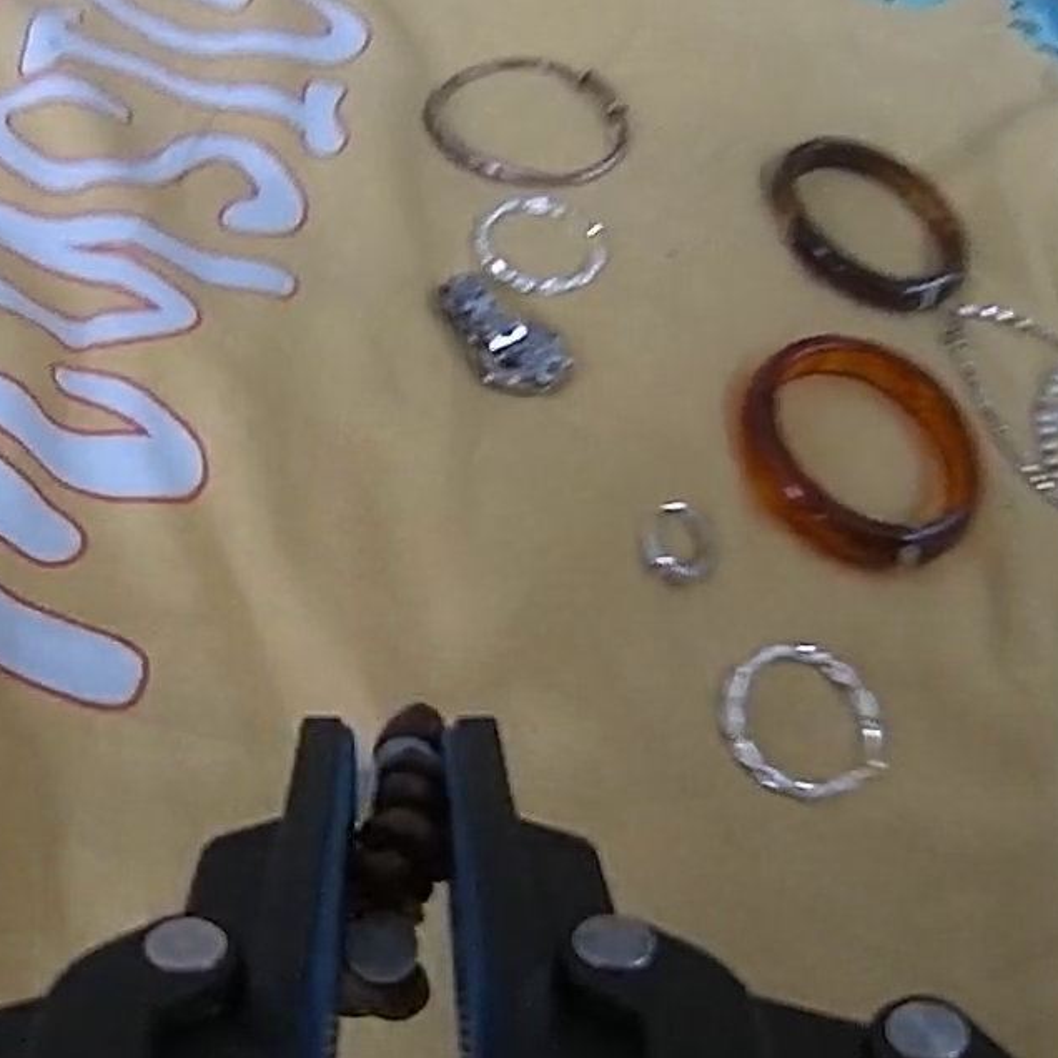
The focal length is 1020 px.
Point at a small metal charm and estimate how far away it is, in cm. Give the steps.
Pixel: (511, 355)
Edges: (437, 295), (557, 387)
Size in pixels = sqrt((557 - 437)^2 + (387 - 295)^2) = 151 px
Physical size: about 4.3 cm
Distance from the camera = focal length * physical size / size in pixels = 1020 * 4.3 / 151 = 29.0 cm
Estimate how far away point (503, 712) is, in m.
0.21
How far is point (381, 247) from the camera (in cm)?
29.0
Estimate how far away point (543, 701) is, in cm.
21.5
